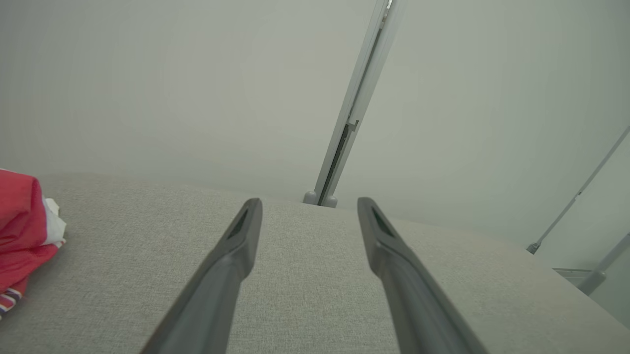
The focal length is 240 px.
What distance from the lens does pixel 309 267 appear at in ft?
1.01

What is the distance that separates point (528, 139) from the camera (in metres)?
0.81

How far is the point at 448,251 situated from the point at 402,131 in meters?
0.42

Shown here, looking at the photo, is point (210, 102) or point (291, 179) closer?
point (210, 102)

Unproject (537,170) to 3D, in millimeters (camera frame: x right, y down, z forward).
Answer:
(835, -65, 878)

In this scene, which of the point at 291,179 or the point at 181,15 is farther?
the point at 291,179

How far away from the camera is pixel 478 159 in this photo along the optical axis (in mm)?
832

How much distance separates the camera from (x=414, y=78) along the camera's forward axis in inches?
26.99

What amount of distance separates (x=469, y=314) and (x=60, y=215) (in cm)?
53.9

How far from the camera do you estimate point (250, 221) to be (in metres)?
0.09

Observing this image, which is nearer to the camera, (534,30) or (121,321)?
(121,321)

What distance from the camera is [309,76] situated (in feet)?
2.13

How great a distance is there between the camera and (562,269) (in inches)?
41.29

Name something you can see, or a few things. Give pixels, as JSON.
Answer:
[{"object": "garment", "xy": [22, 231]}]

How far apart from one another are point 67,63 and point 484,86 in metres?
1.13

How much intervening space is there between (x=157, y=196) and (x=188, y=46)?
16.54 inches

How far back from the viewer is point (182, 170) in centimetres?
71.4

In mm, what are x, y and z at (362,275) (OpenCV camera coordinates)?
(63, 119, 324)
